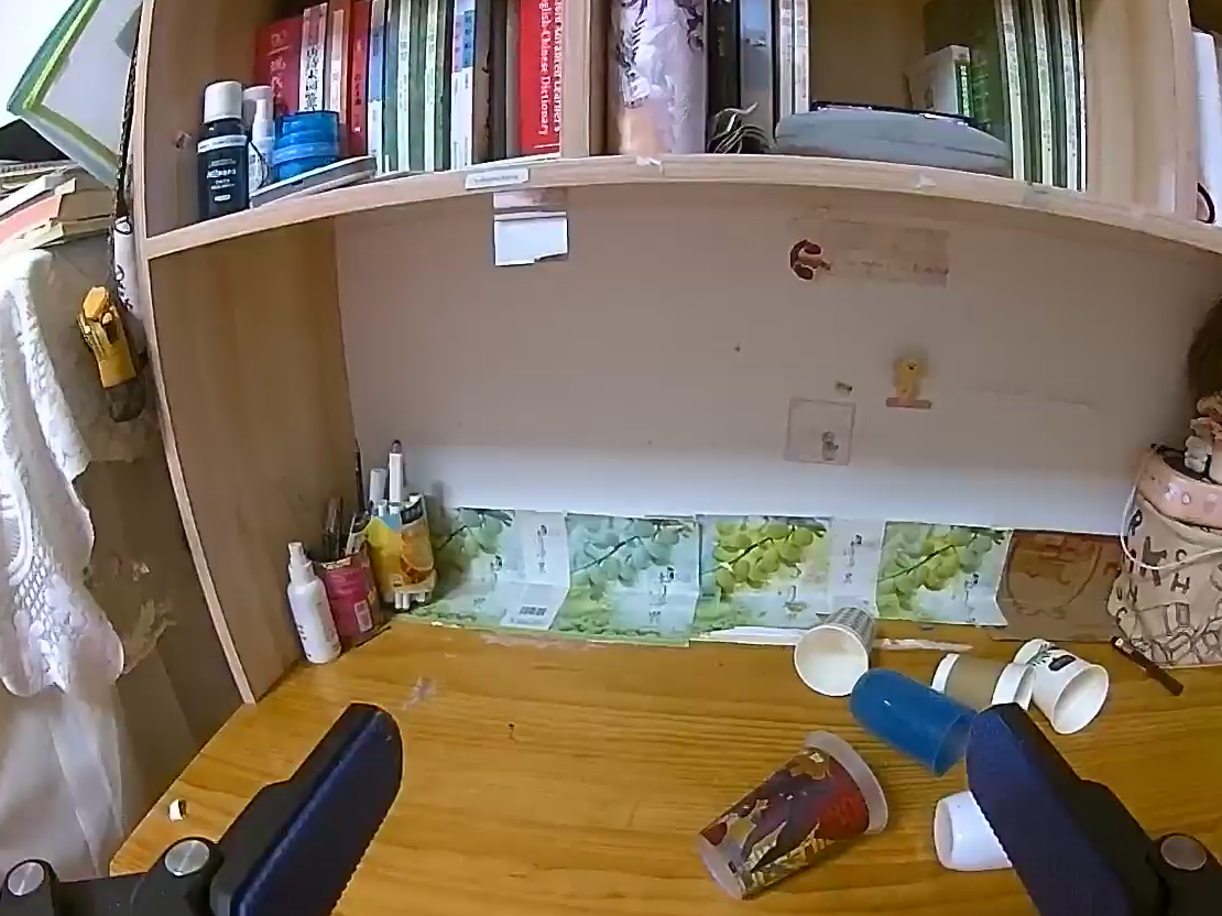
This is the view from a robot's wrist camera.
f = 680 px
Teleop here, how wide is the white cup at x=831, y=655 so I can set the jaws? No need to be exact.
7cm.

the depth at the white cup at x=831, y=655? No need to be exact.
62cm.

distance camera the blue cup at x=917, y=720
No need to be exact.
49cm.

